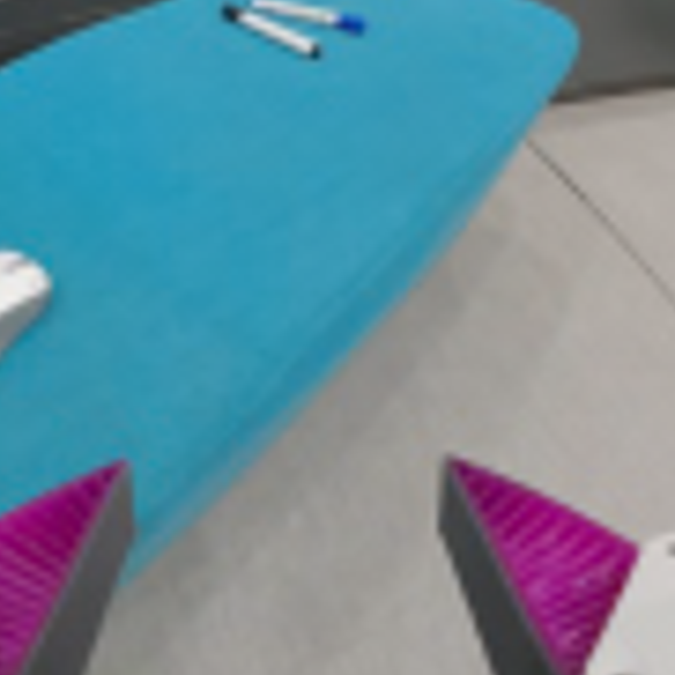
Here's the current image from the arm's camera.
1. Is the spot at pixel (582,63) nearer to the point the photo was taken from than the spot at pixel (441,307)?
no
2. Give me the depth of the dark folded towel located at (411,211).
There isn't a dark folded towel in this view.
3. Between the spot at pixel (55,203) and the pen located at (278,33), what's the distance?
~33.4 cm
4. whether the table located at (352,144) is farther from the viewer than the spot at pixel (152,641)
no
